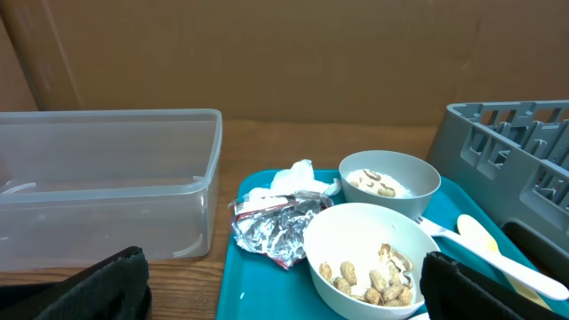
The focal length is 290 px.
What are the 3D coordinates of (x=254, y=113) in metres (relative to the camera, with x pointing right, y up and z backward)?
(-0.065, 0.101, -0.619)

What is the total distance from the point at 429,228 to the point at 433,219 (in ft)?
0.123

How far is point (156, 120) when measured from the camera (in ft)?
1.245

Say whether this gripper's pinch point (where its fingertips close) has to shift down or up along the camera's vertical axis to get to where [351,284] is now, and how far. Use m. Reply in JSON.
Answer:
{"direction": "down", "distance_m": 0.077}

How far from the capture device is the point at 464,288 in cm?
7.4

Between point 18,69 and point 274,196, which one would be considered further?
point 18,69

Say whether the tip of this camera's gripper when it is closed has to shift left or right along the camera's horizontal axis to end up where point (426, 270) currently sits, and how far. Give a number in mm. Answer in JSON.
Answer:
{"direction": "right", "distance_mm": 47}

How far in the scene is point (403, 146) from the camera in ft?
1.753

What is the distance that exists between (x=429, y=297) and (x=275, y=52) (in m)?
0.530

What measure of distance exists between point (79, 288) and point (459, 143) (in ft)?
1.453

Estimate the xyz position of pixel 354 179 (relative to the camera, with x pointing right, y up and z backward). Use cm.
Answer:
(9.2, -2.4, -38.5)

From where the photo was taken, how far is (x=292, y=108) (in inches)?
23.99

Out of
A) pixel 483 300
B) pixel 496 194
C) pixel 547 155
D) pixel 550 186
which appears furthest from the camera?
pixel 547 155

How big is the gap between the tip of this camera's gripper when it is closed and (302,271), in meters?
0.205

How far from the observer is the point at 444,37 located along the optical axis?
533 millimetres

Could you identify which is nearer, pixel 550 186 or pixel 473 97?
pixel 550 186

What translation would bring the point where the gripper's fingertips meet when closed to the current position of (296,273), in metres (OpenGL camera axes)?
(0.012, -0.077, -0.187)

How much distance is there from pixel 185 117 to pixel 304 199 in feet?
0.630

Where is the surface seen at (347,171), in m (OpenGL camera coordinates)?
(0.083, -0.014, -0.389)

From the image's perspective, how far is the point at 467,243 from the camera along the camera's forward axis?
11.63 inches

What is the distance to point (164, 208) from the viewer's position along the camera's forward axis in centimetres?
24.7

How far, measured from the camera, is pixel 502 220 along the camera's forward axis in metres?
0.333

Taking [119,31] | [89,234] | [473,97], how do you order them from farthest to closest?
[473,97] > [119,31] > [89,234]

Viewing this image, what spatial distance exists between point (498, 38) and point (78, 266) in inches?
28.81

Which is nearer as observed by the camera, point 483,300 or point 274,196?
point 483,300

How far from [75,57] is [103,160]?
1.026ft

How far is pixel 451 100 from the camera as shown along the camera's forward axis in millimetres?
594
